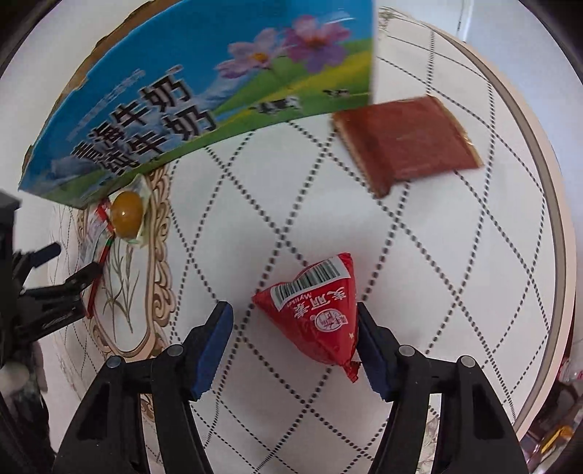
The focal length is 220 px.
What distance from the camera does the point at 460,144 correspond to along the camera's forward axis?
11.5 cm

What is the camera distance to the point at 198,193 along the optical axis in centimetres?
16.1

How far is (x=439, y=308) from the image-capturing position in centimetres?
11.4

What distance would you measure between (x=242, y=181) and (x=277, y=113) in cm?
5.5

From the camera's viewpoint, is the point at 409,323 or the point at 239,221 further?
the point at 239,221

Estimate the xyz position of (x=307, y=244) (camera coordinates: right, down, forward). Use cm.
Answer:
(1.0, -0.1, 13.5)

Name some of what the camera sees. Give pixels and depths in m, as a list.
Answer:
- blue carton (182, 91): 0.098 m

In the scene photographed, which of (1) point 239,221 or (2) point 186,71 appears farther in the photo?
(1) point 239,221

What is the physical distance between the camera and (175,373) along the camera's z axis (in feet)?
0.20

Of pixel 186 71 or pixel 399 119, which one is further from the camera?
pixel 399 119

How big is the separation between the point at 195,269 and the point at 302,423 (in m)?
0.14

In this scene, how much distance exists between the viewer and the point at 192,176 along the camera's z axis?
0.16m

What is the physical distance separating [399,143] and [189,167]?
16.1 centimetres

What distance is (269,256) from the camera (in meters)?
0.14

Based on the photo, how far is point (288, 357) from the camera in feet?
0.43

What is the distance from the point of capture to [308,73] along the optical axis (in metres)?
0.10

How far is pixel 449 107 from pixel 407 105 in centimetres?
4.3

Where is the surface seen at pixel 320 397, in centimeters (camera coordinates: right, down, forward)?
(1.9, 9.9, 12.3)
